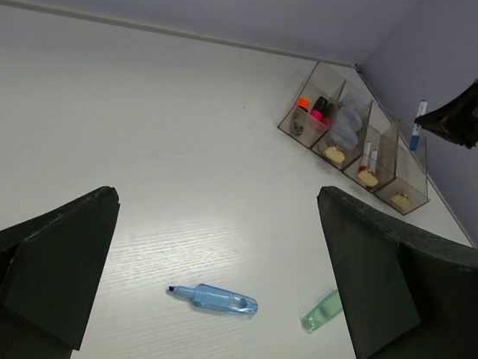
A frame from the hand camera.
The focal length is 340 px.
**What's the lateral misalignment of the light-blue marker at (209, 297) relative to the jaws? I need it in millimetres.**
20 millimetres left

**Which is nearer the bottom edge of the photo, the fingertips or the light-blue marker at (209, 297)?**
the light-blue marker at (209, 297)

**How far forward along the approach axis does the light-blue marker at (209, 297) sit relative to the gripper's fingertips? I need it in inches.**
1.7 inches

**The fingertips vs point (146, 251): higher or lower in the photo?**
higher

